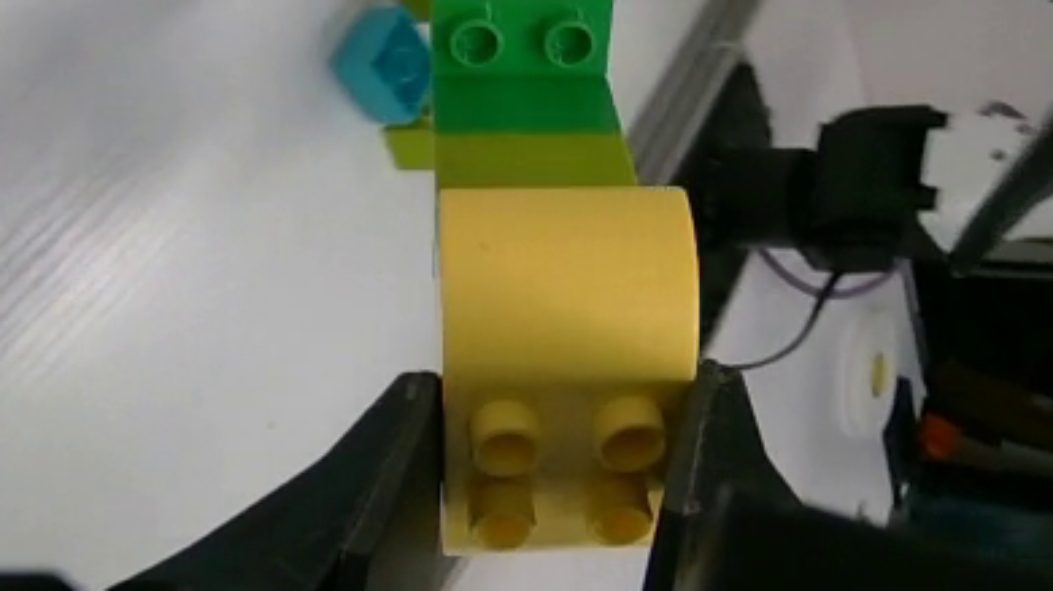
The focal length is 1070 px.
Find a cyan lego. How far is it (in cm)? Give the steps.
Position in the image: (379, 60)
Endpoints: (360, 17), (411, 119)
Span in pixels = sqrt((411 - 360)^2 + (119 - 17)^2) = 114 px
Actual span ≈ 4.2 cm
Distance from the camera = focal length * actual span / span in pixels = 1070 * 4.2 / 114 = 39.4 cm
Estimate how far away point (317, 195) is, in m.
0.398
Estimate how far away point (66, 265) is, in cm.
31.5
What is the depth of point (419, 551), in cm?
11.8
